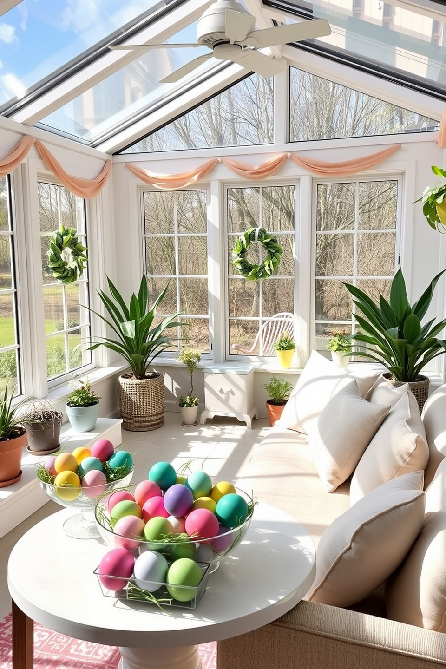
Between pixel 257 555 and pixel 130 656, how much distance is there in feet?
1.42

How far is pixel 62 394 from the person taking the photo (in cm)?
447

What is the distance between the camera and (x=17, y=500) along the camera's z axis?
10.6ft

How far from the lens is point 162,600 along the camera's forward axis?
1340mm

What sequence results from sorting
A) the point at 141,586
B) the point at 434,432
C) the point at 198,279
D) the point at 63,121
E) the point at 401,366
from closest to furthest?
the point at 141,586 < the point at 434,432 < the point at 401,366 < the point at 63,121 < the point at 198,279

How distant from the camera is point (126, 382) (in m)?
5.00

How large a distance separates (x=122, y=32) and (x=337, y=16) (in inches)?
56.7

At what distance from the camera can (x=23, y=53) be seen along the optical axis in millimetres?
3493

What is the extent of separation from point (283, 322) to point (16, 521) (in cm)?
301

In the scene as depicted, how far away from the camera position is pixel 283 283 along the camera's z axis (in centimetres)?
530

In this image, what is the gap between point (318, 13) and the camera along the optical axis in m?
3.80

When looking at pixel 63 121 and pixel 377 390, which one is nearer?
pixel 377 390

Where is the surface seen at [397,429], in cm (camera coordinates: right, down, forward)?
(68, 37, 218)

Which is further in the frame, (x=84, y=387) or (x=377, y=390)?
(x=84, y=387)

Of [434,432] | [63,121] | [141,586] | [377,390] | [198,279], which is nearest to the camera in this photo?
[141,586]

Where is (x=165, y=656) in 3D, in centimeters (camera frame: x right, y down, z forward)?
(-16, 87, 150)

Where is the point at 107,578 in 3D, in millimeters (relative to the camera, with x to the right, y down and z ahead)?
(-282, 596, 1359)

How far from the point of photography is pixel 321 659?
132 centimetres

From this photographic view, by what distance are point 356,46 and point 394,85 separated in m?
0.51

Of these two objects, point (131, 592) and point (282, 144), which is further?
point (282, 144)

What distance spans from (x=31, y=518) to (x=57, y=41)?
2989 mm

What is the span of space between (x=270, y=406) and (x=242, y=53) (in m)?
3.11

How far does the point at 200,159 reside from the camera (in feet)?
17.3
